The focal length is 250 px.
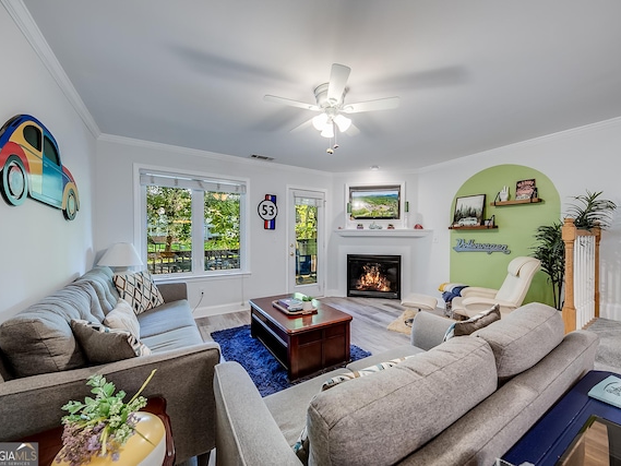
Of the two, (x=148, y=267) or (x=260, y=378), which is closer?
(x=260, y=378)

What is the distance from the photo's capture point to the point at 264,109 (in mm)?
2526

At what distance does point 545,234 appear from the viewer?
3079mm

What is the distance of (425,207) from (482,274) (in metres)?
1.48

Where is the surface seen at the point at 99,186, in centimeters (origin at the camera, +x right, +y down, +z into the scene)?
(-266, -59, 331)

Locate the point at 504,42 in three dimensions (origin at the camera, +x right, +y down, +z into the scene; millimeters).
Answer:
(1250, -1224, 1599)

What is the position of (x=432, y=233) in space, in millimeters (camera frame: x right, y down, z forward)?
(2234, 6, 4567)

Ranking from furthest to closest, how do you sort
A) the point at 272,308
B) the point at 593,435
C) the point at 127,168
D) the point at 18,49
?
the point at 127,168
the point at 272,308
the point at 18,49
the point at 593,435

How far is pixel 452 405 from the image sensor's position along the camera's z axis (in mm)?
730

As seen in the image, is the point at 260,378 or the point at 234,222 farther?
the point at 234,222

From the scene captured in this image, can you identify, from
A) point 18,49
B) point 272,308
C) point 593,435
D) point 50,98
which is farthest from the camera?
point 272,308

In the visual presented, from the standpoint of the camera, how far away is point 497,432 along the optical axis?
710 millimetres

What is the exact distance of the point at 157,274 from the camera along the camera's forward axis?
3.76 m

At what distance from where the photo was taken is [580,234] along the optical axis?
238 centimetres

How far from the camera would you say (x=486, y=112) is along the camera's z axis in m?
2.54

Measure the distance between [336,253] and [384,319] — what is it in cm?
180

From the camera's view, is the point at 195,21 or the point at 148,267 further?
the point at 148,267

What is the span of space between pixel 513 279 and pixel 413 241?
74.4 inches

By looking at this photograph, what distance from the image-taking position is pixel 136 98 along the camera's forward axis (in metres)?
2.40

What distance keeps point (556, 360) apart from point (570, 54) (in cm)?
203

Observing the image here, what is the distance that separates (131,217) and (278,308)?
2.43m

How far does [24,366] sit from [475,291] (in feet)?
13.5

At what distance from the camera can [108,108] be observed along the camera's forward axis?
259cm
